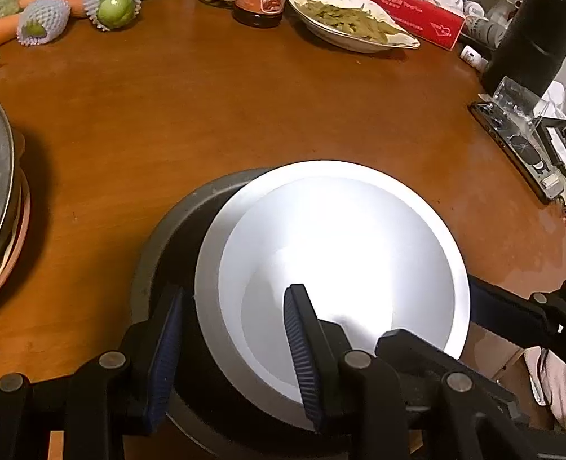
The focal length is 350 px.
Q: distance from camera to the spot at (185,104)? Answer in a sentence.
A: Along the camera's viewing axis, the spot at (185,104) is 10.0 in out.
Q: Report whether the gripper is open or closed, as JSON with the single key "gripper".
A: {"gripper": "open"}
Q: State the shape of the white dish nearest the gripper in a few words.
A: round
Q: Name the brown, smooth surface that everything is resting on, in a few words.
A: a wooden table
